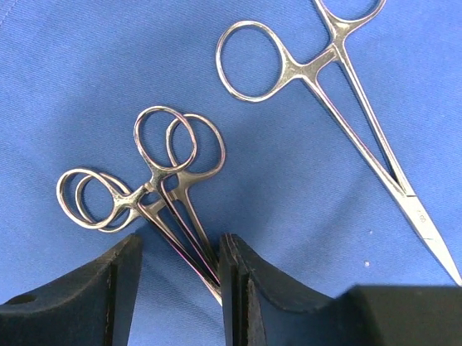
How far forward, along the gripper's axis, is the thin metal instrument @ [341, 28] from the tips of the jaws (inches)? 1.8
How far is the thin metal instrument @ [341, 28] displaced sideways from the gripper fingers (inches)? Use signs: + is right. 2.5
